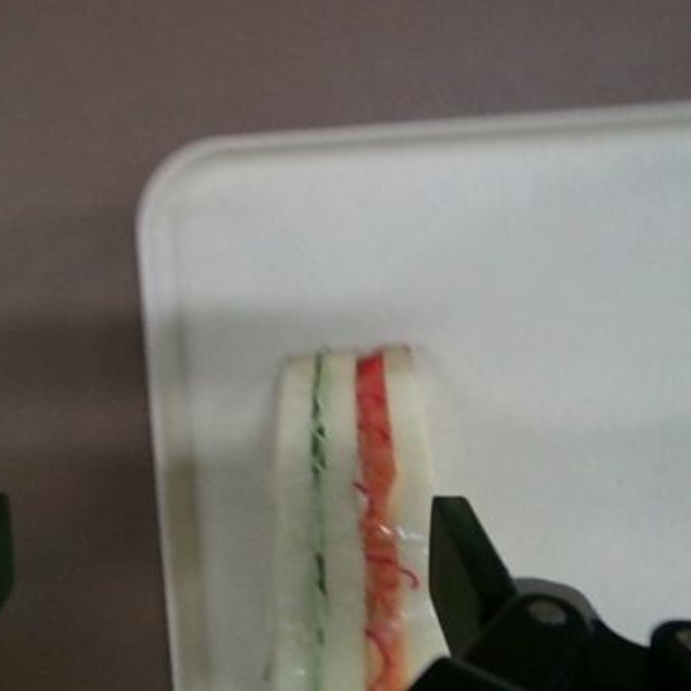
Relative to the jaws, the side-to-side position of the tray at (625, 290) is 0.140 metres to the right.
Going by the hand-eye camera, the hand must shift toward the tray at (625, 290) up.
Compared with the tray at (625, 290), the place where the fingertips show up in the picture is lower.
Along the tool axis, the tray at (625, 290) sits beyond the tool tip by 0.105 metres.
